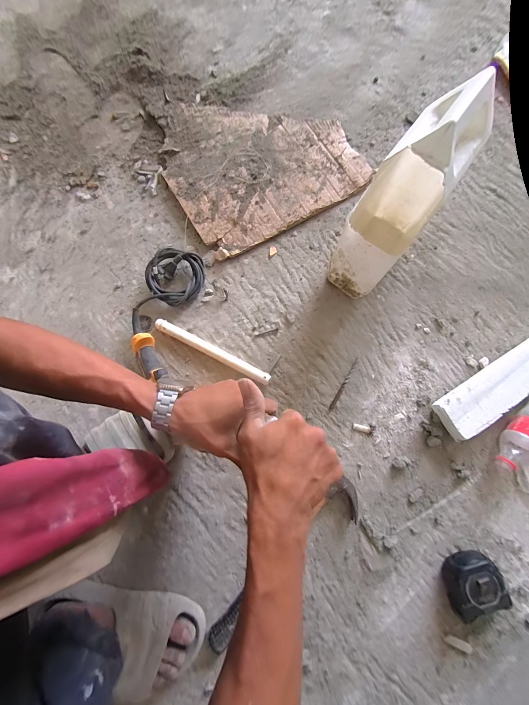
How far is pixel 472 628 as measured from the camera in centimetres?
41.5

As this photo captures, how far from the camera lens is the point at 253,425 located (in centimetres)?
24.9

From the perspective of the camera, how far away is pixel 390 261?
0.397 metres

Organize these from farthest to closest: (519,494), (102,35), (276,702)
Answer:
(102,35) → (519,494) → (276,702)

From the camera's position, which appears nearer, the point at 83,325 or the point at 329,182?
the point at 83,325

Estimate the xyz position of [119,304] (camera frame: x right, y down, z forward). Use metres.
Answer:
(-0.284, -0.093, 0.527)

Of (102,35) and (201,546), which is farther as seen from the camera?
(102,35)

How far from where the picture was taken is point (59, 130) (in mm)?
603

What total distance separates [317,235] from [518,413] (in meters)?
0.510

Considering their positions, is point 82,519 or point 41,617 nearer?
point 82,519

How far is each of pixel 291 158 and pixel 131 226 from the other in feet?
1.248

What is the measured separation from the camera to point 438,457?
46.5 centimetres

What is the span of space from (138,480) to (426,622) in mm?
517

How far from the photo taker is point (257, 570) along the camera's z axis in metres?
0.201

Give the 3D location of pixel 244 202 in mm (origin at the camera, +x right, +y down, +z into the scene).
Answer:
(-42, -317, 568)

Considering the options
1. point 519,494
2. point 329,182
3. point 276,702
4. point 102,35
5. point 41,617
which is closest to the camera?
point 276,702

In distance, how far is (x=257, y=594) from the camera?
0.643ft

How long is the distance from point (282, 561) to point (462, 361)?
50.2 cm

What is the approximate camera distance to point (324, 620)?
0.414 metres

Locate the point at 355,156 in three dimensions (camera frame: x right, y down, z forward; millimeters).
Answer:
(206, -440, 602)

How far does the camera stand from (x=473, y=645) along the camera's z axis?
401 mm

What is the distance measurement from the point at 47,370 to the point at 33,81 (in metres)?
0.785

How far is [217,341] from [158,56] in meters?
0.711
